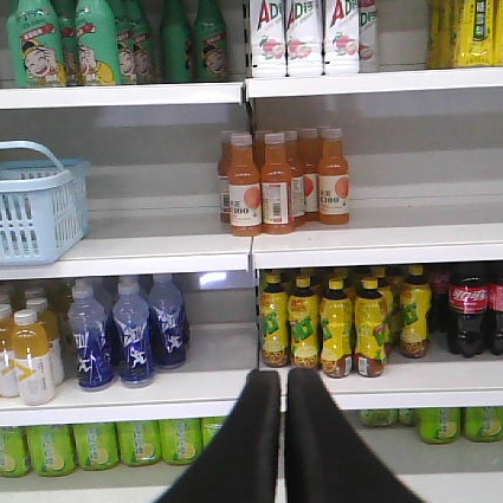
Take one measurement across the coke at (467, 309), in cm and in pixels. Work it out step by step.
Real size ≈ 7.2 cm
Endpoints: (450, 309), (486, 310)
Size in pixels = √((486 − 450)² + (310 − 309)²) = 36 px
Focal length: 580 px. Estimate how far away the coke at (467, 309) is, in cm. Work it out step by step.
Depth = focal length × real size / size in pixels = 580 × 7.2 / 36 = 116.0 cm
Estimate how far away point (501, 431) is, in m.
1.390
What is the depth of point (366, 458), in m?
0.084
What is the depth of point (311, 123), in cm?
133.1
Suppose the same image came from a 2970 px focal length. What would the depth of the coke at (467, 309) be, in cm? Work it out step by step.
Depth = focal length × real size / size in pixels = 2970 × 7.2 / 36 = 594.0 cm
